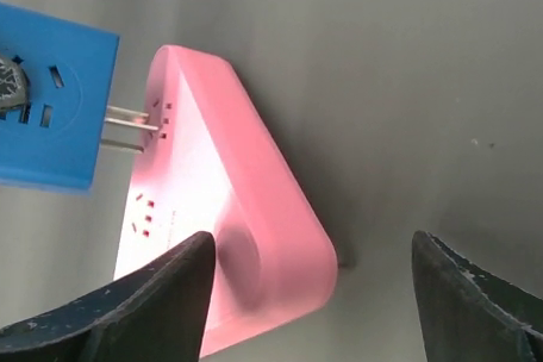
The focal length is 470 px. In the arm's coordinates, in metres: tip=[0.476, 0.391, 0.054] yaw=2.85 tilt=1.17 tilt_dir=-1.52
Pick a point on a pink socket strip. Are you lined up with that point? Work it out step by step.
Pink socket strip: pixel (212, 173)
Where the gripper would land if it went straight down: (313, 241)
Error right in the picture ≈ -0.034 m
Error up in the picture ≈ 0.022 m
Picture right, in the arm's axes = (cos(yaw), sin(yaw)) = (cos(2.85), sin(2.85)) = (-0.958, 0.287)
Picture up, in the arm's axes = (-sin(yaw), cos(yaw)) = (-0.287, -0.958)
Move = error right × picture right + error up × picture up = -0.034 × (-0.958, 0.287) + 0.022 × (-0.287, -0.958) = (0.026, -0.031) m
Goal = tip + move = (0.476, 0.391) + (0.026, -0.031) = (0.502, 0.360) m
Distance to move = √(0.026² + (-0.031)²) = 0.040 m
Lined up (within 0.02 m)? 0.040 ≥ 0.02, so no
